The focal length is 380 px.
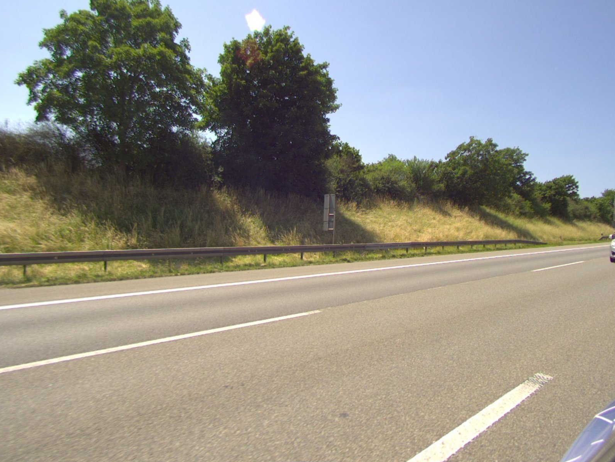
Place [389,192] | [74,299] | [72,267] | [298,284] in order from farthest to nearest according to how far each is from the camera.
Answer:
[389,192]
[72,267]
[298,284]
[74,299]

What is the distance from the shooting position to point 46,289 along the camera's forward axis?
360 inches

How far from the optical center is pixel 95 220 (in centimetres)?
1559

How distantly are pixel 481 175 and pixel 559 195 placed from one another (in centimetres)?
3240

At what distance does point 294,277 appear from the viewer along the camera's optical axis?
38.2 ft

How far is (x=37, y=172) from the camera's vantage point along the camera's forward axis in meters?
17.4

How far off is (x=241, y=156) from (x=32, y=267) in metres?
13.6

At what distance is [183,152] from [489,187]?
36.1m

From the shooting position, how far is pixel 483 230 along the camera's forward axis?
3748cm

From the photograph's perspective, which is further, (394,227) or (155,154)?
(394,227)

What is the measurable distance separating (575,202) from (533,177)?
19089 millimetres

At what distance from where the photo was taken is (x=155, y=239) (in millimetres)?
15633

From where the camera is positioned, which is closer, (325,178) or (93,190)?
(93,190)

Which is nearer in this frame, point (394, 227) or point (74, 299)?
point (74, 299)

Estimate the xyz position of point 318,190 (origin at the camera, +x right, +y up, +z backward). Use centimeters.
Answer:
(88, 305, -2964)

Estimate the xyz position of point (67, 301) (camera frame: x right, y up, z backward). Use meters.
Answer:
(-5.09, -1.43, -8.03)

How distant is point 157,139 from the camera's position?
20.2m

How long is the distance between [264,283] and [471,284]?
5.58 m

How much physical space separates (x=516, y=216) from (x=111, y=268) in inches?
2098

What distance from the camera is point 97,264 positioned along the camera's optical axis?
38.3ft

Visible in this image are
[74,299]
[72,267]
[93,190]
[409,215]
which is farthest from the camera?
[409,215]

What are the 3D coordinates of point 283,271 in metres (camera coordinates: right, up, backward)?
(-0.83, -1.35, -13.06)

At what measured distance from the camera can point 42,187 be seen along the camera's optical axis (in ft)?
55.6
